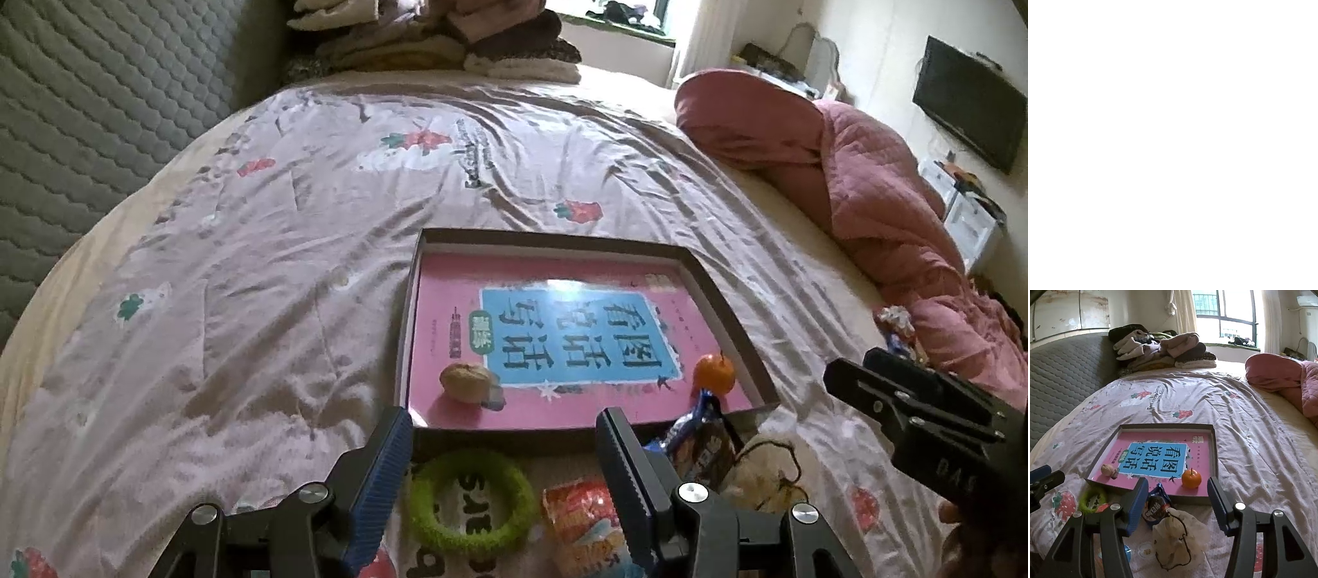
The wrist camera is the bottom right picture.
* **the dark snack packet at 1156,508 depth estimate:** 0.193 m
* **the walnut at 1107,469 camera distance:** 0.286 m
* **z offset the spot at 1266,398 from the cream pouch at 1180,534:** 0.397 m
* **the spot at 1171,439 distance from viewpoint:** 0.388 m
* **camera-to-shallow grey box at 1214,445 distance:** 0.327 m
